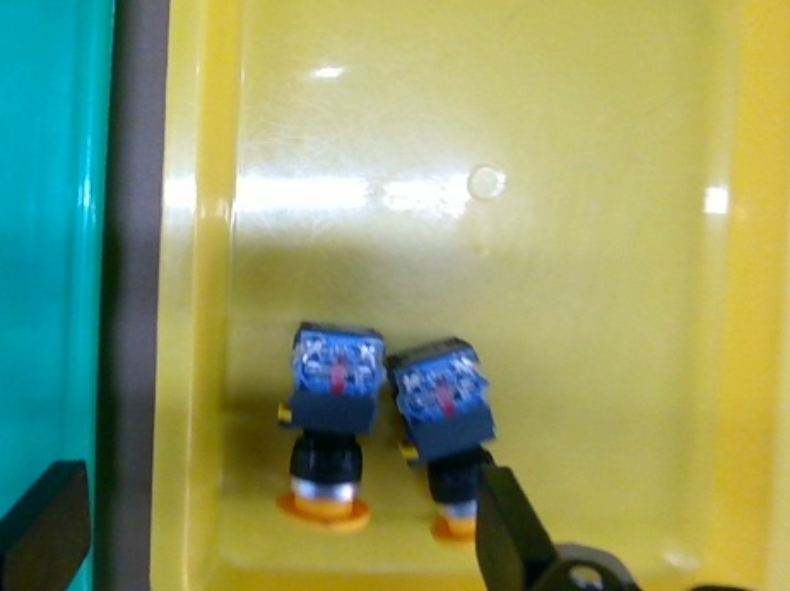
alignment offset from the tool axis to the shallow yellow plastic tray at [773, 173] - Right by 196 mm; up by 75 mm
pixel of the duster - Not in view
